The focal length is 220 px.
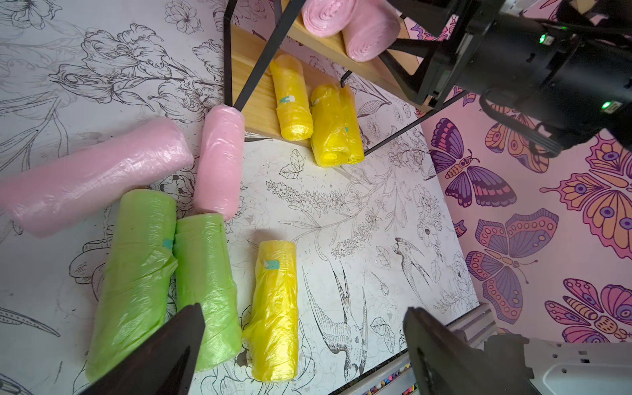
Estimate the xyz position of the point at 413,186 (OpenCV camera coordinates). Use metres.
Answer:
(0.299, -0.018, 0.615)

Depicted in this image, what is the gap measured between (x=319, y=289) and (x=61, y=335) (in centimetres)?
27.5

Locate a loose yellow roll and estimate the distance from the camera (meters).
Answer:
[273,308], 0.250 meters

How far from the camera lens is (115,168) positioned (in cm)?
20.5

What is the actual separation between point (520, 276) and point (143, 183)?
85.3 cm

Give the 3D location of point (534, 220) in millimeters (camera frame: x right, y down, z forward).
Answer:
(596, 66, 576)

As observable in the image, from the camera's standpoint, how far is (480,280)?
2.159 ft

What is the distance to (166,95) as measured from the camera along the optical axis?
0.983ft

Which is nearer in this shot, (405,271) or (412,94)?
(412,94)

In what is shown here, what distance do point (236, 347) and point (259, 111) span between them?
0.311 m

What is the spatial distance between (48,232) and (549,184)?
35.86 inches

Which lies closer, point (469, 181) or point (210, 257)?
point (210, 257)

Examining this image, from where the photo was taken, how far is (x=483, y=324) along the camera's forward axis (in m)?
0.591

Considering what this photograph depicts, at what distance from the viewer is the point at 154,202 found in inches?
8.37

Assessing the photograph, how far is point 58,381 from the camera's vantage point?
6.92 inches

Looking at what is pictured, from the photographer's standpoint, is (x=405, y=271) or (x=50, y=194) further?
(x=405, y=271)

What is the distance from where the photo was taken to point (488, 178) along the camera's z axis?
65.9 cm

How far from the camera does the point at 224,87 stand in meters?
0.344
